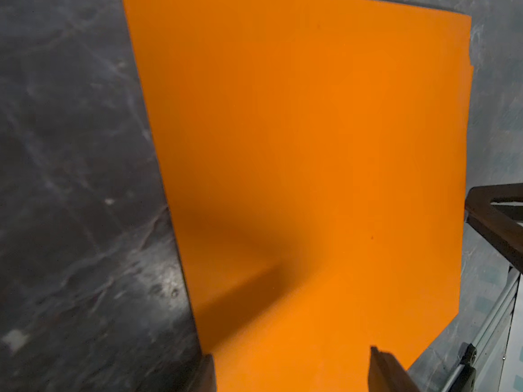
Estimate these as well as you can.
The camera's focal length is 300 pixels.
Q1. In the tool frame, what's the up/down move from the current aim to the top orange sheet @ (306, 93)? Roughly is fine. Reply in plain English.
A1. That's 0.07m up, gripper frame.

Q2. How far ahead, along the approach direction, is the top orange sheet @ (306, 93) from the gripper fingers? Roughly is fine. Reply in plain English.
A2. That'd be 0.05m.

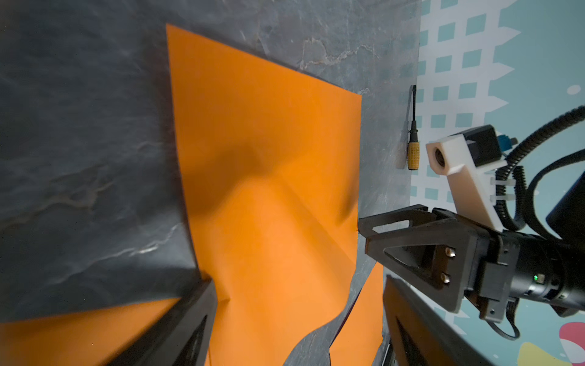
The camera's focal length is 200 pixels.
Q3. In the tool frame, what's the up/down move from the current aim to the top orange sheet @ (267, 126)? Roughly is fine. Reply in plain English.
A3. That's 0.06m up, gripper frame.

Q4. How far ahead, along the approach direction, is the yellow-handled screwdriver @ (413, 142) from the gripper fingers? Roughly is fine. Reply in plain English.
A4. That'd be 0.35m.

